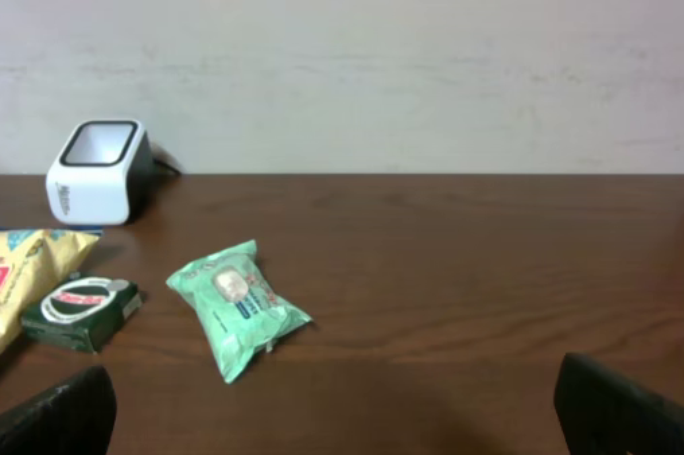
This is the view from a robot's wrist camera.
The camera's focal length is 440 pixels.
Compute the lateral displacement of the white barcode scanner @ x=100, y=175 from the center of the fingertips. 24.0 cm to the left.
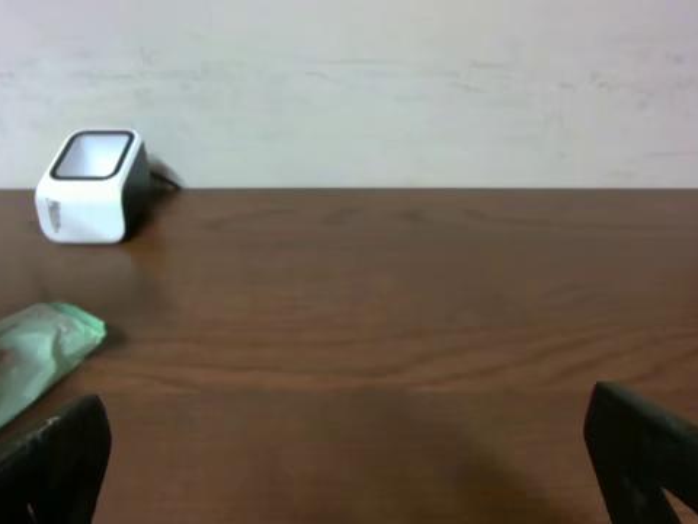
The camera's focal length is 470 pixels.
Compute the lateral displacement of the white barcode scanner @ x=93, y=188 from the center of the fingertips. 24.0 cm to the left.
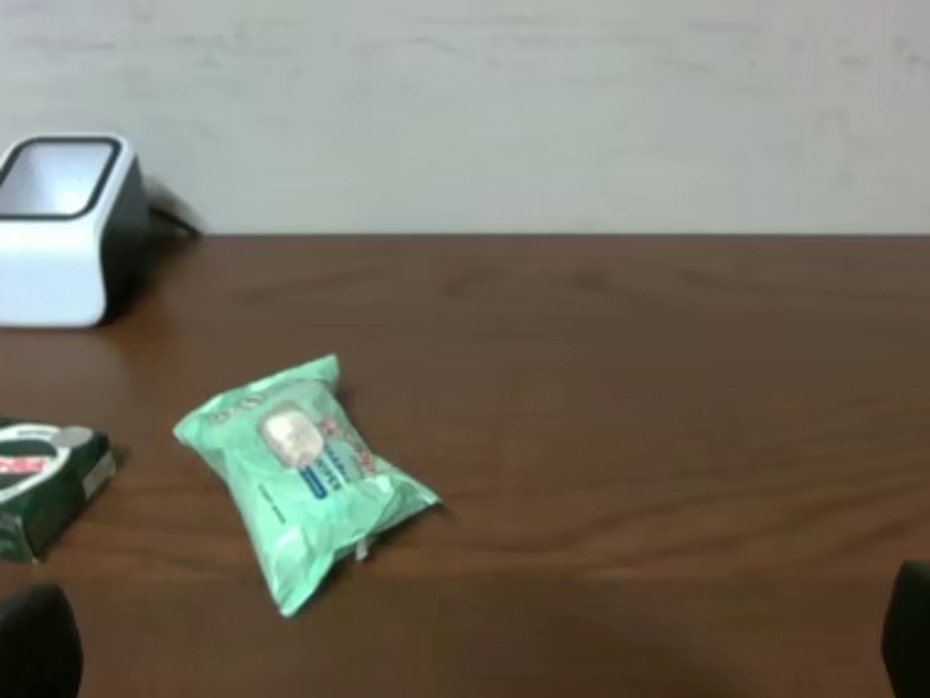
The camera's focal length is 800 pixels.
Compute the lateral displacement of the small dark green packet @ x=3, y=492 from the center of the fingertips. 18.7 cm to the left.
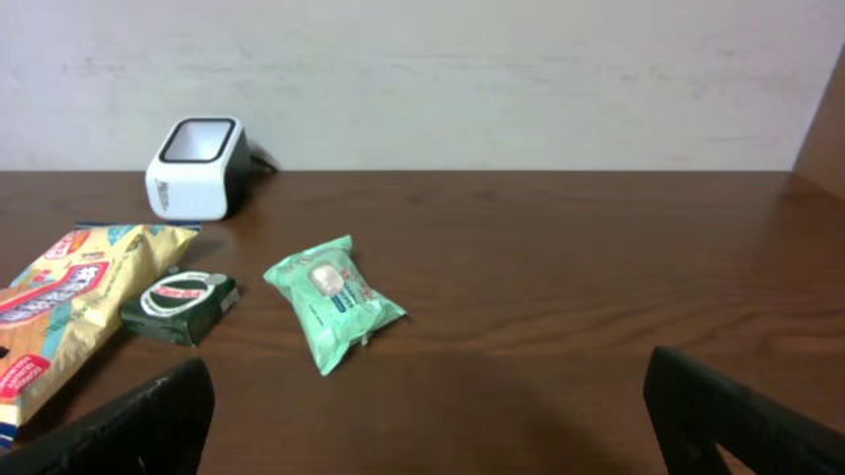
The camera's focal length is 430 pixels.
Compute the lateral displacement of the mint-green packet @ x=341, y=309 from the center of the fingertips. 5.8 cm to the left.
